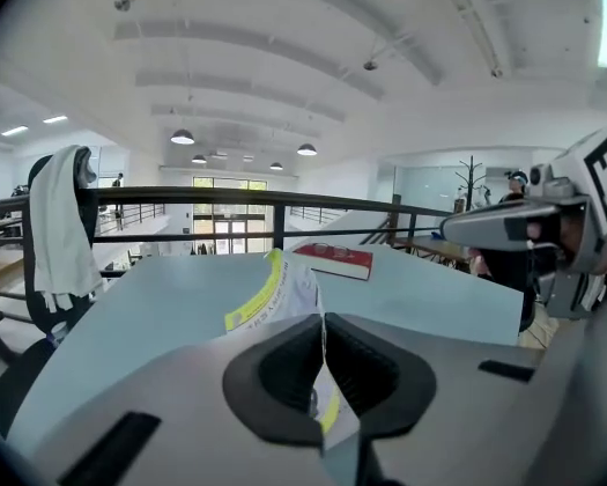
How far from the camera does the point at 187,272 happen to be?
0.511m

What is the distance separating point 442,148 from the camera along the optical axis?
7.947 feet

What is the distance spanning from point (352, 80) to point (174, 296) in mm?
4570

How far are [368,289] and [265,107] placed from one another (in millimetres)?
5328

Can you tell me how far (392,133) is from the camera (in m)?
3.340

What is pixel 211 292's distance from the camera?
422mm

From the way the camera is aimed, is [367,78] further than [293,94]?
No

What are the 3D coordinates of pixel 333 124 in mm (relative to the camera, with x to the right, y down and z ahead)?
(877, -3730, 4725)

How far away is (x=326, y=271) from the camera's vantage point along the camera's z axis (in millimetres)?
594

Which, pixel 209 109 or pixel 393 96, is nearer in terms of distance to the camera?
pixel 393 96

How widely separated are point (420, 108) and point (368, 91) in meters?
1.265

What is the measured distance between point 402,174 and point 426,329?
5.686 metres

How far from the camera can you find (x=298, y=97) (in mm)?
3747

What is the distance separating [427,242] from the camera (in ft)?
4.278

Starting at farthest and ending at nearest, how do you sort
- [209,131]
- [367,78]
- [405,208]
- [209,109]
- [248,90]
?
[209,131], [209,109], [248,90], [367,78], [405,208]

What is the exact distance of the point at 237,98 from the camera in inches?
139.05

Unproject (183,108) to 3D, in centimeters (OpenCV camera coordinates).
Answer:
(-334.1, -351.1, 347.3)

